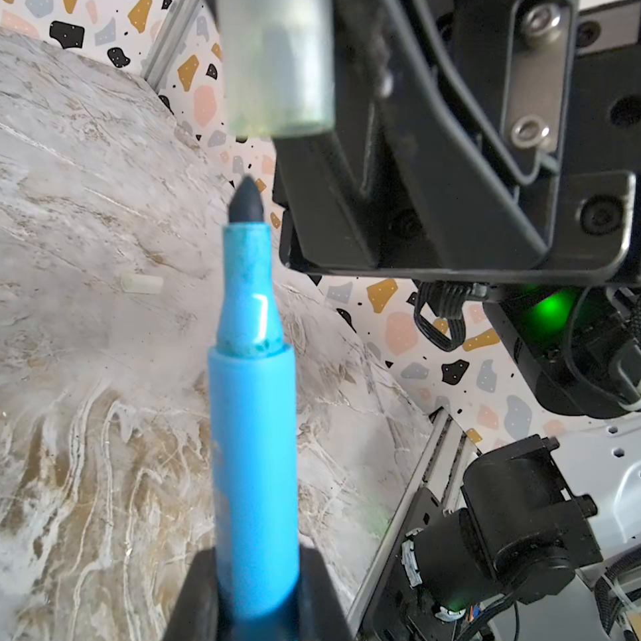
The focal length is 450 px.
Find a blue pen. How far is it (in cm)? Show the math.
Position in the image: (252, 356)
Edges: (211, 441), (296, 439)
Span in the image = sqrt((296 - 211)^2 + (441 - 439)^2) = 85 px
True span: about 1.3 cm
Depth = focal length * true span / span in the image = 450 * 1.3 / 85 = 6.9 cm
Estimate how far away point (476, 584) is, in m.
0.35
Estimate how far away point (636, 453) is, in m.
0.30
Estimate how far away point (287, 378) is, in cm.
6.9
